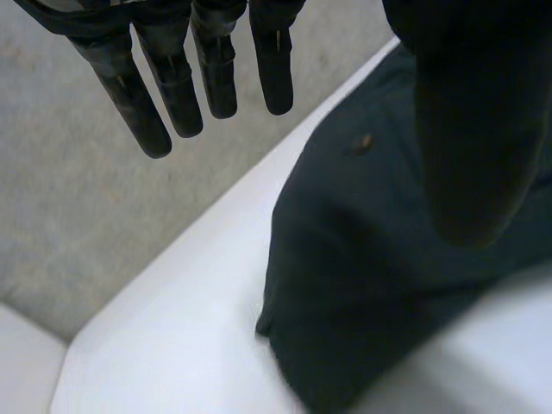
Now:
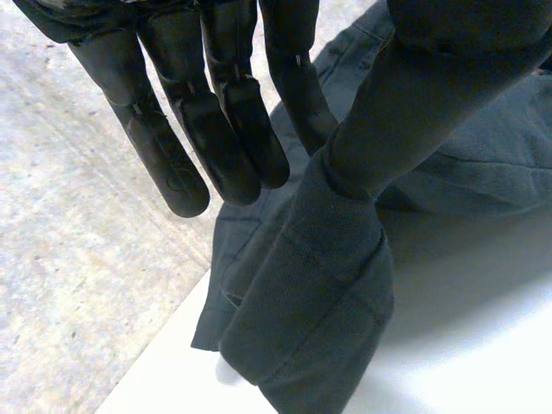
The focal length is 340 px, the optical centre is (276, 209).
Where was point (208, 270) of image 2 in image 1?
[272, 149]
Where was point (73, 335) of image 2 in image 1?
[169, 177]
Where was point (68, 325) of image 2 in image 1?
[166, 170]
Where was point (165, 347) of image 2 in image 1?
[232, 198]
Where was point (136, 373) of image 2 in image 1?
[210, 213]
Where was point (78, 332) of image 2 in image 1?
[172, 176]
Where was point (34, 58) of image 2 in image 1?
out of view
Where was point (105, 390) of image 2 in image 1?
[188, 221]
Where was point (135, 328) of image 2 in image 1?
[212, 182]
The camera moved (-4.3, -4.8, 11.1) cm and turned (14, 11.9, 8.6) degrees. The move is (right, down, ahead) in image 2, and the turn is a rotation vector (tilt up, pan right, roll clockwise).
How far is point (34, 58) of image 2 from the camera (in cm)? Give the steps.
Match in image 1: out of view, so can't triangulate
Depth by eye ~ 49.7 cm
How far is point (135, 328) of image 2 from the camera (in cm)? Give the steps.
Match in image 1: (212, 182)
Lens distortion: small
Without the rotation = (212, 182) rotated by (-14, -11.9, -8.6) degrees = (136, 283)
Shift in y = 283 - 328 = -45 px
Pixels from centre = 283 - 209 = 74 px
Depth = (focal length * move down - pixels from centre * move ahead) / shift = (340 * (-4.8) - 74 * 11.1) / (-45) = (-1632 - 821.4) / (-45) = -2453.4 / (-45) = 54.5 cm
